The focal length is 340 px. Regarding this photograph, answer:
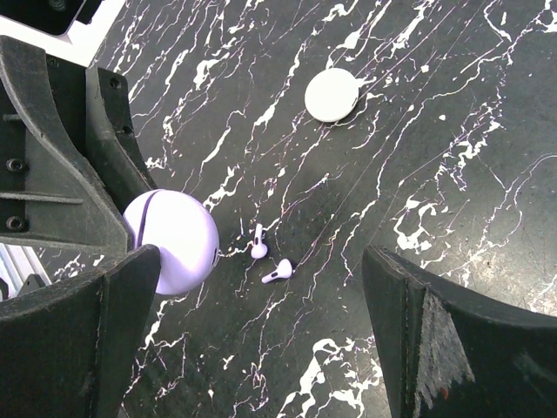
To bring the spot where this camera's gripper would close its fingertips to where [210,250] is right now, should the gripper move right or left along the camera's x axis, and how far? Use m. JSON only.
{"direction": "left", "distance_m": 0.023}

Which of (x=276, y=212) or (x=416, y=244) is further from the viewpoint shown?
(x=276, y=212)

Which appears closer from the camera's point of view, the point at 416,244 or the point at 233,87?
the point at 416,244

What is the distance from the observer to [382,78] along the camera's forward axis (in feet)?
0.998

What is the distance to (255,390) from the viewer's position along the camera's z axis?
0.978ft

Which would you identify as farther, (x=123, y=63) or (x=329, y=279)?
(x=123, y=63)

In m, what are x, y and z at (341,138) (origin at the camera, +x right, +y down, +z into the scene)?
(0.057, -0.067, 0.311)

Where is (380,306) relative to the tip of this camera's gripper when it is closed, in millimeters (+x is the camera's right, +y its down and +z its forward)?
(44, 17, -27)

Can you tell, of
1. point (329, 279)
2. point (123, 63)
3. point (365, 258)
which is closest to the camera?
point (365, 258)

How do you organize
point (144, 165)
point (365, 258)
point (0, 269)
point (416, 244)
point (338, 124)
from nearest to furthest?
point (365, 258)
point (144, 165)
point (416, 244)
point (338, 124)
point (0, 269)

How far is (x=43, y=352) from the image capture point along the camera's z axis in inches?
2.83

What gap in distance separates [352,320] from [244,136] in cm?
21.4

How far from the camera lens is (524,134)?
242 mm

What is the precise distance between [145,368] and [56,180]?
0.886 ft

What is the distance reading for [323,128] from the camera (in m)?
0.322

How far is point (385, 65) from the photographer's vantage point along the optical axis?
305mm

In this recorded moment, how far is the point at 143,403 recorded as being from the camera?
0.355 meters

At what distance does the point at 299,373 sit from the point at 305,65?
0.953 feet

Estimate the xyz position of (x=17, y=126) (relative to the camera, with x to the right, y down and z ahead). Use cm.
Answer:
(-13.1, -4.3, 17.0)

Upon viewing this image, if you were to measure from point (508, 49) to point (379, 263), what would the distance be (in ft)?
0.793

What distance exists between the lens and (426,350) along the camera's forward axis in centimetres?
8.7

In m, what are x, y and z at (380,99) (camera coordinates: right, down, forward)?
(0.090, -0.099, 0.301)

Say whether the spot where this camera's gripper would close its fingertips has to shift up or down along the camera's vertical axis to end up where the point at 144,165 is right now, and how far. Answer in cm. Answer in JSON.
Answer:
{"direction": "up", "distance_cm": 4.3}

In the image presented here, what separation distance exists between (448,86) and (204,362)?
32.9 centimetres

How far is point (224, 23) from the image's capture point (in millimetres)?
422

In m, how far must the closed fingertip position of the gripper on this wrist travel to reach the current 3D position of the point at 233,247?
0.197

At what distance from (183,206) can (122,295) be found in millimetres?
53
